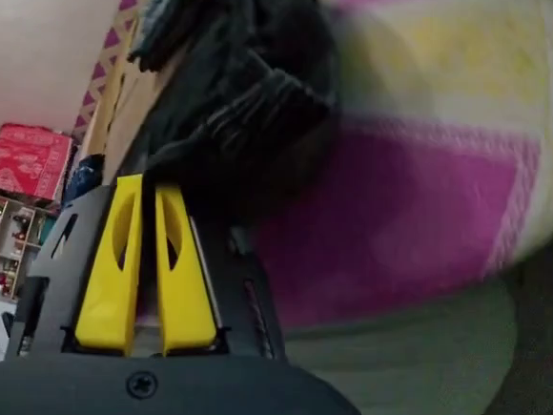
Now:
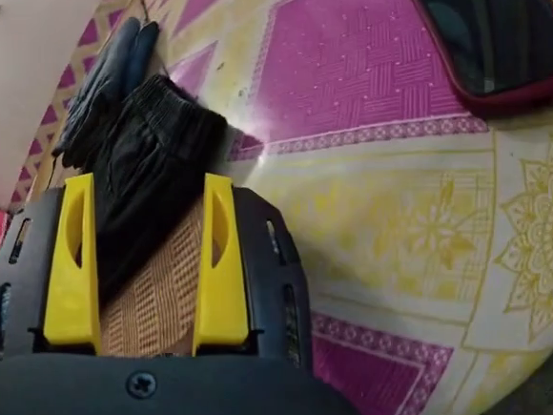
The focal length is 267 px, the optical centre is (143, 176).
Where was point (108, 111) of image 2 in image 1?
[193, 1]
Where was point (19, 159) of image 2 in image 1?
[82, 83]
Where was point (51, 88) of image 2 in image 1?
[111, 10]
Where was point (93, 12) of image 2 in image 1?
out of view
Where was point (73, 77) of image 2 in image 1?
out of view
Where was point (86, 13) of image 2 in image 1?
out of view
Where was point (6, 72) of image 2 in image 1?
out of view
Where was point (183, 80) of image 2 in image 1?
out of view
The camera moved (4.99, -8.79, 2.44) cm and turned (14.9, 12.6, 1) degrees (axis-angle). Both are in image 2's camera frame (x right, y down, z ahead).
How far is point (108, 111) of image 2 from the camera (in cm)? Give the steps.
In image 1: (193, 1)
Lens distortion: too large to triangulate
Depth ≈ 53.5 cm
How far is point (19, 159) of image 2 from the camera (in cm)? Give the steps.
In image 1: (82, 83)
Lens distortion: too large to triangulate
Depth ≈ 290.5 cm
